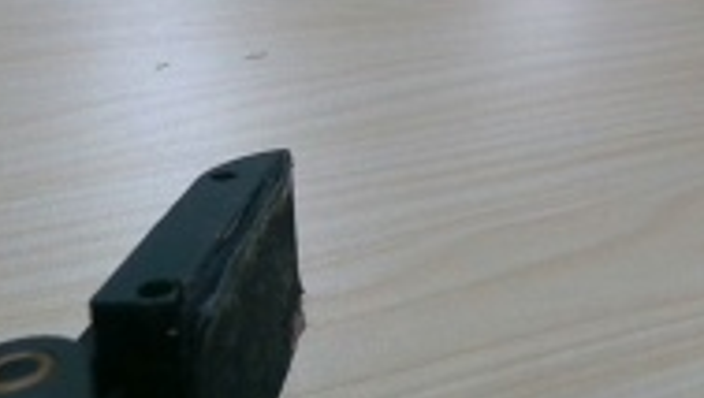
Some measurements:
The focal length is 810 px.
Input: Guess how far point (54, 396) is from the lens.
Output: ~0.066m.
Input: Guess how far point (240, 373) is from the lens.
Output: ~0.082m.
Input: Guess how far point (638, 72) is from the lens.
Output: ~0.288m.
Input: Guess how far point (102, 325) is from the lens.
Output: ~0.072m.
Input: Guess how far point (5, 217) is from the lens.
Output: ~0.223m.
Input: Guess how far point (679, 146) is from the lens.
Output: ~0.245m.
